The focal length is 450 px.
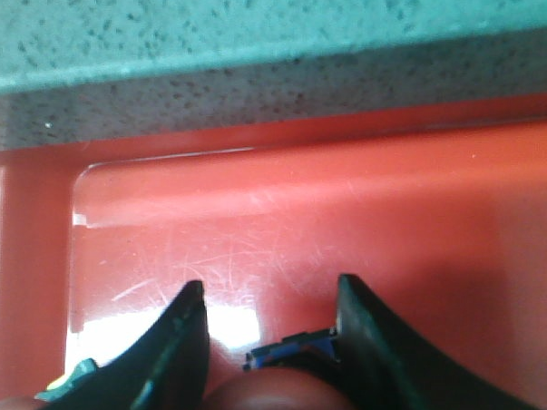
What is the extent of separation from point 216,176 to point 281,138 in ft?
0.10

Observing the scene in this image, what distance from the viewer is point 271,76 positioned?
0.10m

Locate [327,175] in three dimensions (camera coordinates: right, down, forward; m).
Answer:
(0.022, -0.012, 0.181)

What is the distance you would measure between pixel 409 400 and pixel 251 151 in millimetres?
135

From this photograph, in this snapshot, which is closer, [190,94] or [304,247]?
[190,94]

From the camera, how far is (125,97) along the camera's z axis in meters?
0.11

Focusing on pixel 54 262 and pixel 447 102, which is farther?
pixel 54 262

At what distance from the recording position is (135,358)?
0.08 m

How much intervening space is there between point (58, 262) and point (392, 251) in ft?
0.45

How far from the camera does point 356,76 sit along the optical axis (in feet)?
0.35

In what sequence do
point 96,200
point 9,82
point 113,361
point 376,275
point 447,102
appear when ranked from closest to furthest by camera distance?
point 113,361 → point 9,82 → point 447,102 → point 376,275 → point 96,200

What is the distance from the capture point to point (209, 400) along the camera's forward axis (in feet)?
0.33

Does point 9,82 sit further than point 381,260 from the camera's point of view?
No

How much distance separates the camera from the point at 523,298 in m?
0.16

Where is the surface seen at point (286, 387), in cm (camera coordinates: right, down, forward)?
(0.3, 4.1, 10.2)

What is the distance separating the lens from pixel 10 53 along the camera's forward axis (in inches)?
4.05

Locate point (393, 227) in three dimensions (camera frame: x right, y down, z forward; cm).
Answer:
(4.6, 0.9, 17.5)

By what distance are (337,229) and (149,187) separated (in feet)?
0.27

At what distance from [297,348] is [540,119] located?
127 mm

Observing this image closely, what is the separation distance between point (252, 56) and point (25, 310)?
0.14m

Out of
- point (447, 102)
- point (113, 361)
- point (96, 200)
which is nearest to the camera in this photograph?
point (113, 361)

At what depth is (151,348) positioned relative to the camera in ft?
0.27

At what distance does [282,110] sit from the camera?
0.409 ft
